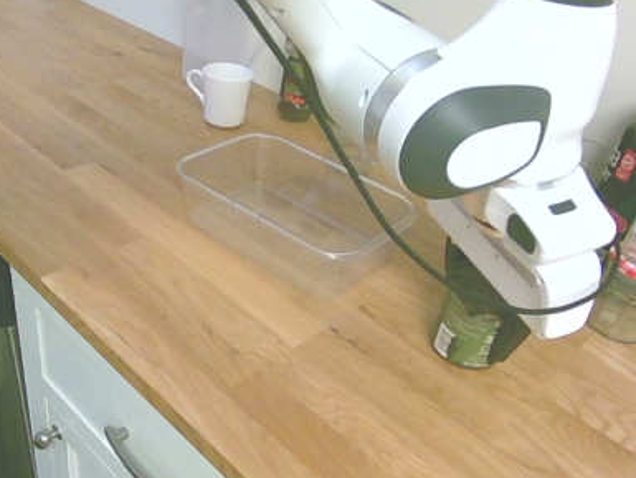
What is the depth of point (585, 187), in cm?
49.0
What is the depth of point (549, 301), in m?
0.49
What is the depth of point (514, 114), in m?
0.40
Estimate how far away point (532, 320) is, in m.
0.53
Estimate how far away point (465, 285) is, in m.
0.66
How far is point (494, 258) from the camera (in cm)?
55.9
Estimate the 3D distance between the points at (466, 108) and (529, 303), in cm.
20.4
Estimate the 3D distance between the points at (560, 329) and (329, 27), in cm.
29.4
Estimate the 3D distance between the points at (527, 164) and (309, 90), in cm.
17.5
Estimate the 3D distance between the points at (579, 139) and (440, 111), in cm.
13.7
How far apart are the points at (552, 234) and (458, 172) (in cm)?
10.5
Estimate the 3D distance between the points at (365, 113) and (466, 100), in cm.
7.3
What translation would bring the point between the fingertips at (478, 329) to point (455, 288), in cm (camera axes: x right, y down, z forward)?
-2.2, -4.2, 0.4
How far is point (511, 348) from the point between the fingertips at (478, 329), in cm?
5.5
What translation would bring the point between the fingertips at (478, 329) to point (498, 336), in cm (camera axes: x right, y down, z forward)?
-0.3, 0.2, -5.6
